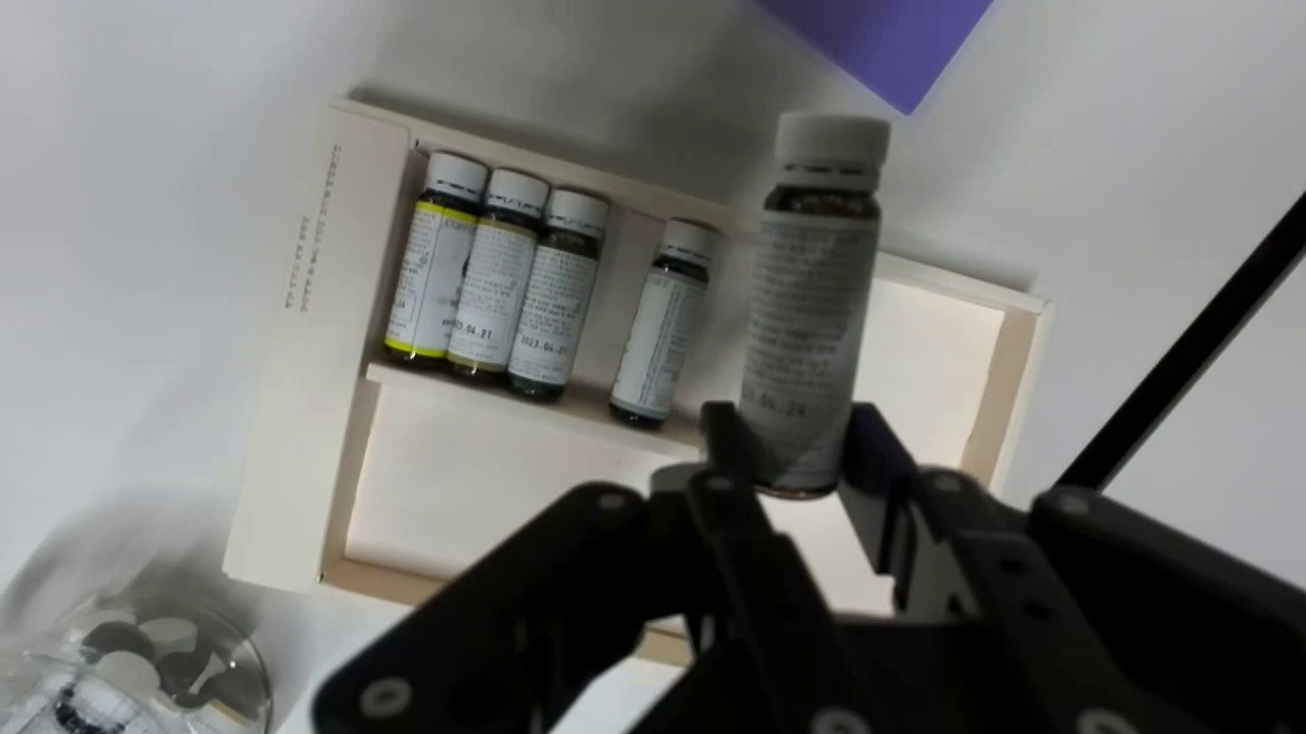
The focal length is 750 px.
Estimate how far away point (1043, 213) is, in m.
0.307
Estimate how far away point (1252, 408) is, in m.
0.318
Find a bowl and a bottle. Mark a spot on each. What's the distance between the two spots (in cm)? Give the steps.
Bowl: pixel (254, 674), depth ≈ 30.8 cm
Bottle: pixel (813, 305), depth ≈ 15.5 cm
Offset in the image plane ≈ 24.2 cm
Depth offset = 30.8 − 15.5 = 15.3 cm
Straight-line distance = √(offset in the image plane² + depth offset²) = √(24.2² + 15.3²) = 28.6 cm
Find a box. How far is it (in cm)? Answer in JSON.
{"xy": [480, 484], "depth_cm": 30.5}
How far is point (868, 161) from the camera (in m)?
0.151
